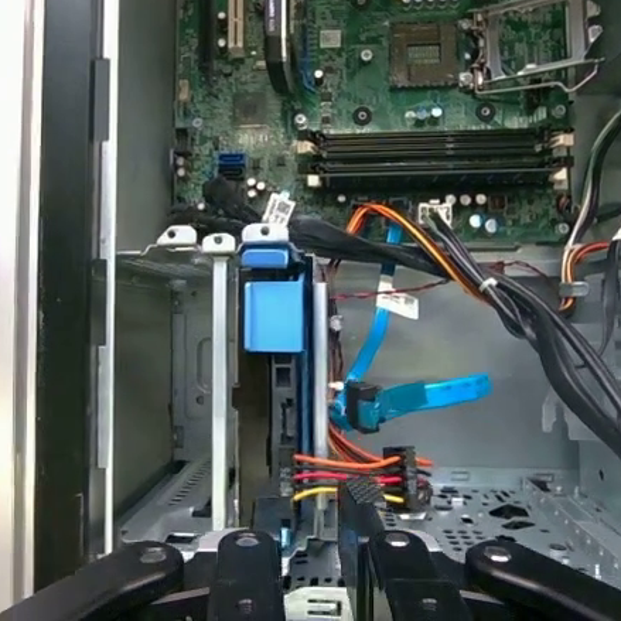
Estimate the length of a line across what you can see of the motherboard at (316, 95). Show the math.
True size ≈ 24.0 cm
Endpoints: (177, 95), (567, 95)
Size in pixels = 567 - 177 = 390 px
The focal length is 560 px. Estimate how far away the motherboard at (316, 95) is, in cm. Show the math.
Distance = focal length · true size / size in pixels = 560 · 24.0 / 390 = 34.5 cm
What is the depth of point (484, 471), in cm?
34.8
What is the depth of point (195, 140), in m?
0.360
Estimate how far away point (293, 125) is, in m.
0.354
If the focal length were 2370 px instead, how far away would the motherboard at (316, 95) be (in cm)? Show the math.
Distance = focal length · true size / size in pixels = 2370 · 24.0 / 390 = 145.8 cm
